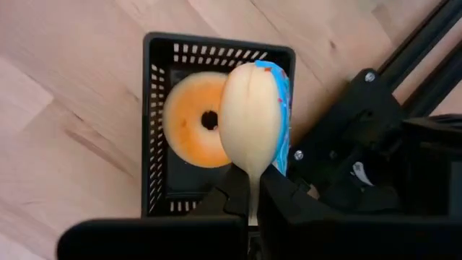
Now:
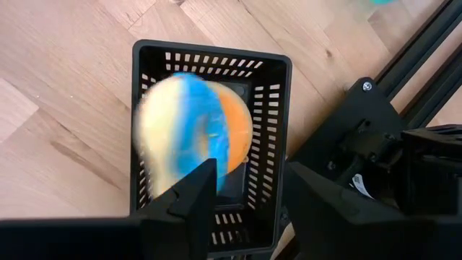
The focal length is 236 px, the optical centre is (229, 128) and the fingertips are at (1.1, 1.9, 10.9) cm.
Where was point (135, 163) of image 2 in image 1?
[146, 149]
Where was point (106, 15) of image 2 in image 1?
[115, 8]
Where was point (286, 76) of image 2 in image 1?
[290, 67]
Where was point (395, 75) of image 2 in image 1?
[398, 66]
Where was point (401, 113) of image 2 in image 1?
[403, 103]
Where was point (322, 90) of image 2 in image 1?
[325, 81]
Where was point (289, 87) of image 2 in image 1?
[292, 78]
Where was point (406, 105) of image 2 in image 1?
[409, 95]
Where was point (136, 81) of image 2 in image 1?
[146, 72]
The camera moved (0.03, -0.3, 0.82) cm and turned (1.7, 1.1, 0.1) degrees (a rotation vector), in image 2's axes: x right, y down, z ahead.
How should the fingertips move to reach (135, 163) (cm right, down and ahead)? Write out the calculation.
In image 1: (146, 149)
Lens distortion: small
Without the rotation = (146, 149) rotated by (-1.7, -1.1, -0.1) degrees = (141, 156)
Shift in y = 156 - 163 = -7 px, too small to triangulate
Depth ≈ 15.4 cm
Right of the camera = (x - centre x) × depth / focal length = (135 - 229) × 15.4 / 236 = -6.1 cm
Down from the camera = (y - centre y) × depth / focal length = (163 - 128) × 15.4 / 236 = 2.3 cm
From the fingertips = (right, down, depth) - fingertips = (-6.1, 2.3, 15.4) - (1.1, 1.9, 10.9) = (-7.2, 0.4, 4.5) cm
If I closed now, would that point be between the fingertips? no
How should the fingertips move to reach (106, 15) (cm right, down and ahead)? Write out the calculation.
In image 1: (115, 8)
Lens distortion: small
Without the rotation = (115, 8) rotated by (-1.7, -1.1, -0.1) degrees = (111, 16)
Shift in x = 111 - 106 = 5 px, too small to triangulate
Depth ≈ 19.2 cm
Right of the camera ≈ -10.2 cm
Down from the camera ≈ -9.3 cm
From the fingertips = (right, down, depth) - fingertips = (-10.2, -9.3, 19.2) - (1.1, 1.9, 10.9) = (-11.3, -11.2, 8.3) cm
If I closed now, would that point be between the fingertips? no
